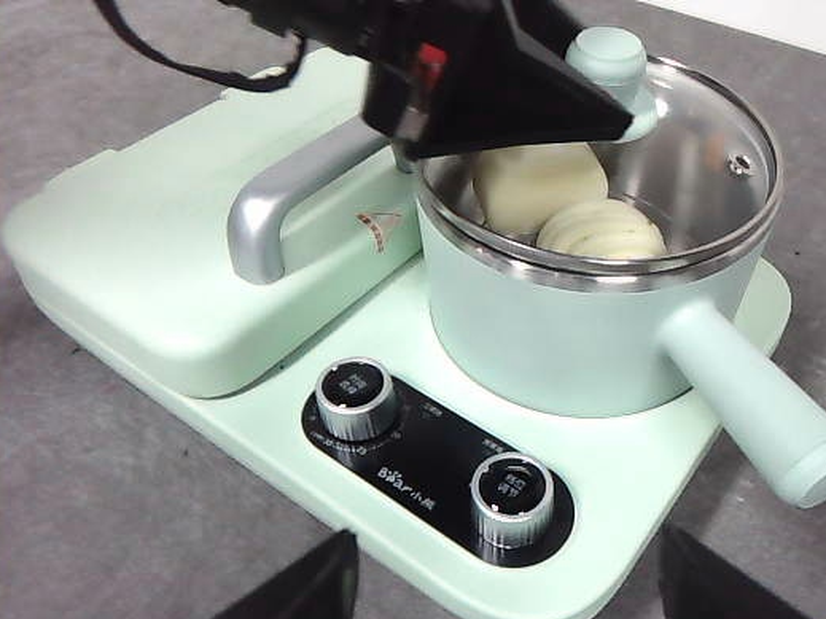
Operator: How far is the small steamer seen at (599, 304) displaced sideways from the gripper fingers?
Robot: right by 3.4 cm
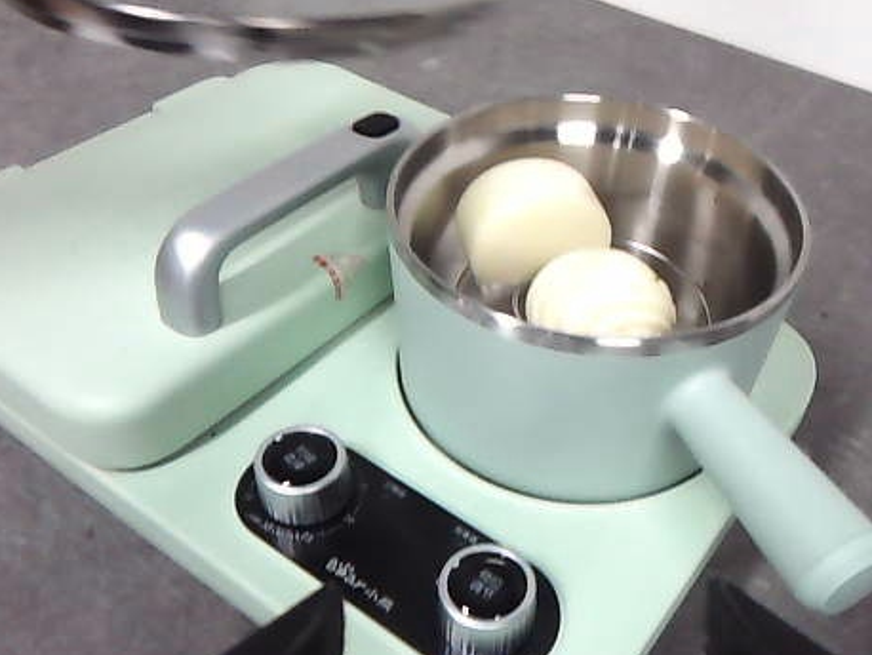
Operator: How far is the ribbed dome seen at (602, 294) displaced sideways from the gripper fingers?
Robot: right by 2.8 cm
